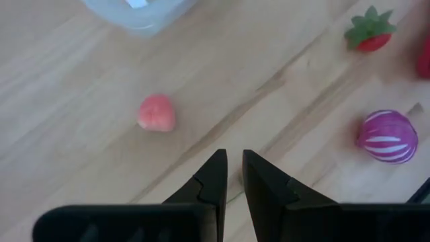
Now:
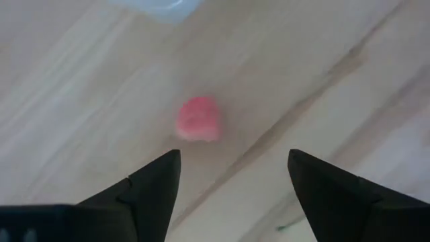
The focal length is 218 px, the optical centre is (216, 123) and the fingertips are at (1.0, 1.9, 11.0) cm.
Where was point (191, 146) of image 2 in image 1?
[149, 135]
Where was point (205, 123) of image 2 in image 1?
[162, 117]
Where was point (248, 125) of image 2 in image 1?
[198, 121]
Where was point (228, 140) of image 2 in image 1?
[181, 132]
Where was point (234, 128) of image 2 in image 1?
[187, 122]
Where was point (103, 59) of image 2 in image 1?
[81, 58]
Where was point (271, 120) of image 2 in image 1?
[215, 119]
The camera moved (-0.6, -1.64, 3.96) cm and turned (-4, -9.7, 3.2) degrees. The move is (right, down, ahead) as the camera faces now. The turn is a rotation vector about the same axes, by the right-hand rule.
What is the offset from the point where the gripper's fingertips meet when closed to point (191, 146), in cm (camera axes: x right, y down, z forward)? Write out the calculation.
Same point in image 1: (149, 135)
Lens distortion: small
Without the rotation = (149, 135) rotated by (4, 9.7, -3.2) degrees = (188, 122)
Parallax in y = 122 − 146 = -24 px
Pixels from centre = 122 − 123 = -1 px
Depth = (focal length × move down − pixels from centre × move ahead) ÷ parallax = (218 × (-1.64) − (-1) × 3.96) ÷ (-24) = (-357.52 − (-3.96)) ÷ (-24) = -353.56 ÷ (-24) = 14.7 cm
Right of the camera = (x − centre x) × depth ÷ focal length = (191 − 216) × 14.7 ÷ 218 = -1.7 cm
Down from the camera = (y − centre y) × depth ÷ focal length = (146 − 123) × 14.7 ÷ 218 = 1.6 cm
Offset = (right, down, depth) − fingertips = (-1.7, 1.6, 14.7) − (1.0, 1.9, 11.0) = (-2.7, -0.3, 3.7) cm
Between the fingers? no
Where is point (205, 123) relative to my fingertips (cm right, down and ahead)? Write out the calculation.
Same point in image 1: (162, 117)
Lens distortion: small
Without the rotation = (162, 117) rotated by (4, 9.7, -3.2) degrees = (199, 104)
Parallax in y = 104 − 123 = -19 px
Pixels from centre = 104 − 123 = -19 px
Depth = (focal length × move down − pixels from centre × move ahead) ÷ parallax = (218 × (-1.64) − (-19) × 3.96) ÷ (-19) = (-357.52 − (-75.24)) ÷ (-19) = -282.28 ÷ (-19) = 14.9 cm
Right of the camera = (x − centre x) × depth ÷ focal length = (205 − 216) × 14.9 ÷ 218 = -0.8 cm
Down from the camera = (y − centre y) × depth ÷ focal length = (123 − 123) × 14.9 ÷ 218 = 0.0 cm
Offset = (right, down, depth) − fingertips = (-0.8, 0.0, 14.9) − (1.0, 1.9, 11.0) = (-1.8, -1.9, 3.9) cm
Between the fingers? no
